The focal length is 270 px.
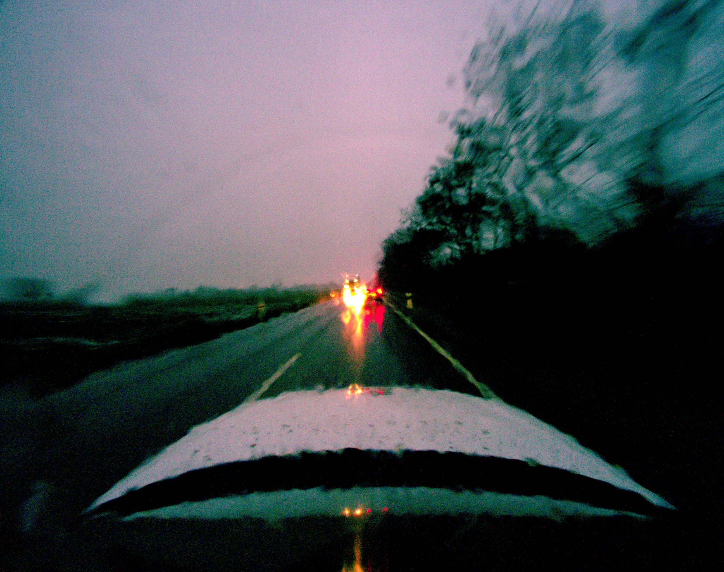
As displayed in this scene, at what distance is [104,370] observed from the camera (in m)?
7.30

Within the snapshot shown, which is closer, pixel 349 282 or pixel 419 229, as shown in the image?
pixel 419 229

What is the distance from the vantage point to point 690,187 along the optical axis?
9900 millimetres

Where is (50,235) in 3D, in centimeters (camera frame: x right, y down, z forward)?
(-873, -135, 748)

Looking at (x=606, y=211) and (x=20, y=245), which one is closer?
(x=20, y=245)

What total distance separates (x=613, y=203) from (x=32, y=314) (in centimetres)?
2243

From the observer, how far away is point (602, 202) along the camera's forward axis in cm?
1204

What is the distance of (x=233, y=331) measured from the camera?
403 inches

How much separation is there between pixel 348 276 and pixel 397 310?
4326 cm

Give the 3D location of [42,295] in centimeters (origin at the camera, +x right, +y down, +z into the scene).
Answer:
(-899, 31, 751)

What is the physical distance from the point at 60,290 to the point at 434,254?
3103 centimetres

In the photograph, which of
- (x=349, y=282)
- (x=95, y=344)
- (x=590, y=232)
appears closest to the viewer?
(x=590, y=232)

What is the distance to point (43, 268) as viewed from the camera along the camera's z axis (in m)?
7.51

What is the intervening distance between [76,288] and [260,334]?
7811 mm

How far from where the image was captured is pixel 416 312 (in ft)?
56.2

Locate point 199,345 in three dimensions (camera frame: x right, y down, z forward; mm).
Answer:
(-4973, 1790, 8010)

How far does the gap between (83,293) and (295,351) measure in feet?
22.9

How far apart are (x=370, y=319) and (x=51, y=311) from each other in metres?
17.7

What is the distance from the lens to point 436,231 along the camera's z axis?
22.4m

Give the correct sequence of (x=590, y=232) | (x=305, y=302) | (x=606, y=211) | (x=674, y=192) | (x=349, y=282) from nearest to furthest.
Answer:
(x=674, y=192)
(x=590, y=232)
(x=606, y=211)
(x=305, y=302)
(x=349, y=282)

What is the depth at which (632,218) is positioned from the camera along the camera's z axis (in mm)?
11391

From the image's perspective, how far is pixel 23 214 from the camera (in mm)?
7096

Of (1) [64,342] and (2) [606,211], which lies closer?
(2) [606,211]
